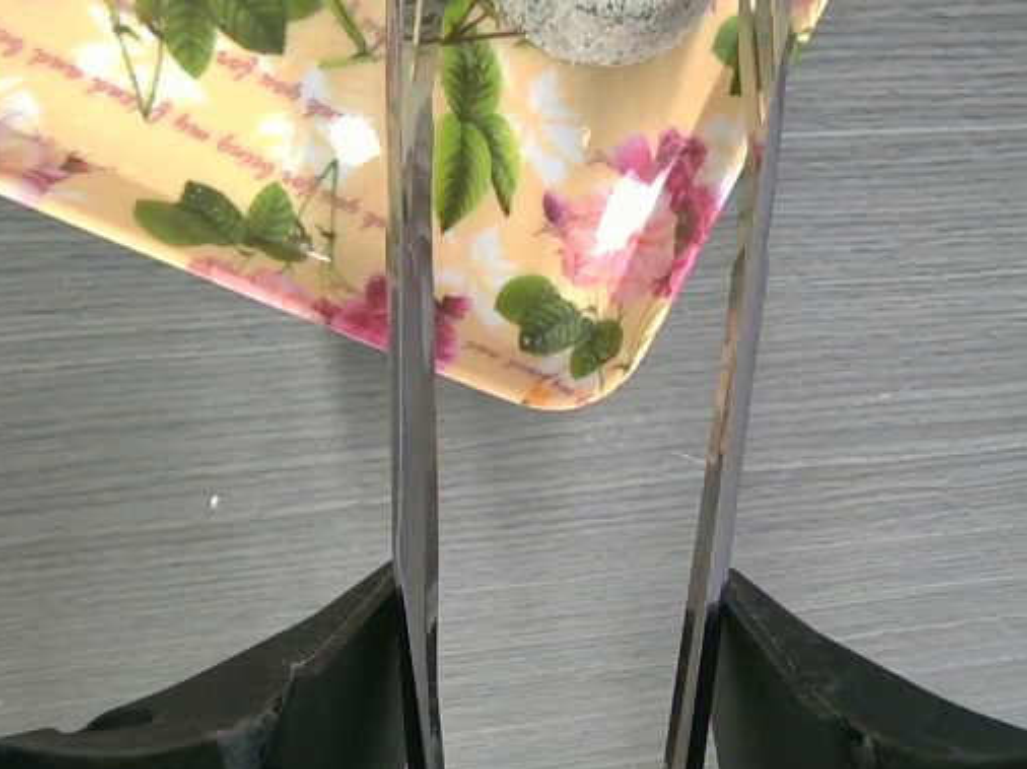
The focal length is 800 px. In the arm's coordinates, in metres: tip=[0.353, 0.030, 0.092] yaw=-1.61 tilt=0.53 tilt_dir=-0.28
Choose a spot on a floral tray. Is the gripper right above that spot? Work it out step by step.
Floral tray: pixel (206, 132)
Going straight down, the gripper lands at: (529, 452)
Gap right in the picture: about -0.071 m
Gap up in the picture: about 0.080 m
Picture right, in the arm's axes = (cos(yaw), sin(yaw)) = (cos(-1.61), sin(-1.61)) = (-0.039, -0.999)
Picture up, in the arm's axes = (-sin(yaw), cos(yaw)) = (0.999, -0.039)
Move = gap right * picture right + gap up * picture up = -0.071 * (-0.039, -0.999) + 0.080 * (0.999, -0.039) = (0.083, 0.068) m
Target = tip + move = (0.353, 0.030) + (0.083, 0.068) = (0.436, 0.098) m
Distance to move = sqrt(0.083^2 + 0.068^2) = 0.107 m
Lined up (within 0.02 m)? 0.107 >= 0.02, so no
